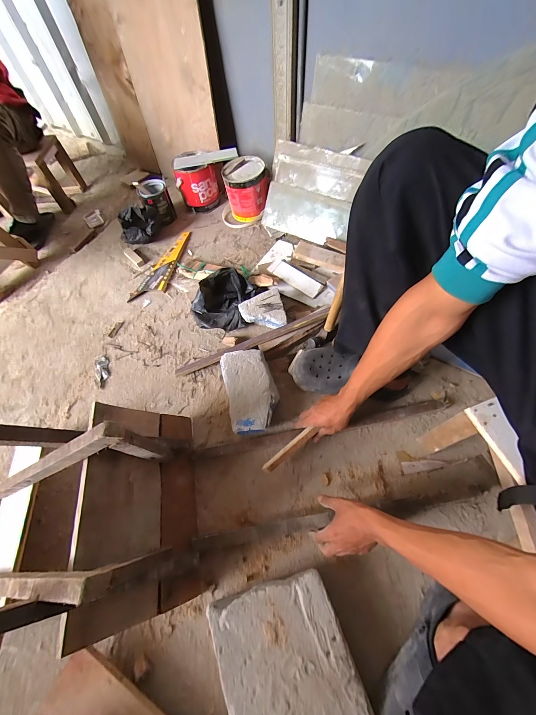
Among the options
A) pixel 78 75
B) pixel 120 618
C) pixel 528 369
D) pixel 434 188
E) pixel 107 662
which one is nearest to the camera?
pixel 434 188

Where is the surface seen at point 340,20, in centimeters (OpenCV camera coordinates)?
(20.8, -96.7, 78.6)

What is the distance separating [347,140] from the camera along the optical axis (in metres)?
0.843

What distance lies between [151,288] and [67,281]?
329 mm

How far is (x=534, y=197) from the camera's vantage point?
0.222 meters

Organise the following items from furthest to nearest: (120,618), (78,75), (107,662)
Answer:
(78,75), (107,662), (120,618)

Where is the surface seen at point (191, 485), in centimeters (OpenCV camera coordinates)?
(-17.2, 28.6, 61.2)

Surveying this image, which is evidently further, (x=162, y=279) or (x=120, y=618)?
(x=162, y=279)

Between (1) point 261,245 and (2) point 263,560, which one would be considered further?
(1) point 261,245

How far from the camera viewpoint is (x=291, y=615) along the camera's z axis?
0.450m

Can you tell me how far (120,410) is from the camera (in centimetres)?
55.6

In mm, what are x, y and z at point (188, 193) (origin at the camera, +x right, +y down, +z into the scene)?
(-301, -615, 1027)

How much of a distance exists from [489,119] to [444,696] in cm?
107.9

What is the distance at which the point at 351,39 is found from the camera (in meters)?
0.757

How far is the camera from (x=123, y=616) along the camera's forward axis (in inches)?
16.72

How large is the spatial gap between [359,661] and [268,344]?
633 mm

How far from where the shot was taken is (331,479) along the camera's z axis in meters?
0.604

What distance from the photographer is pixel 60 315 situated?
89.2 centimetres

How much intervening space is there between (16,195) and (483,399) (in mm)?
1607

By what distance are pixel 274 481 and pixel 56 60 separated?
1842mm

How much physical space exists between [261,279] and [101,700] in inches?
36.42

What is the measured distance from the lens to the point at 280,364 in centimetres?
73.8

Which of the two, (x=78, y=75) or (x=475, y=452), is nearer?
(x=475, y=452)
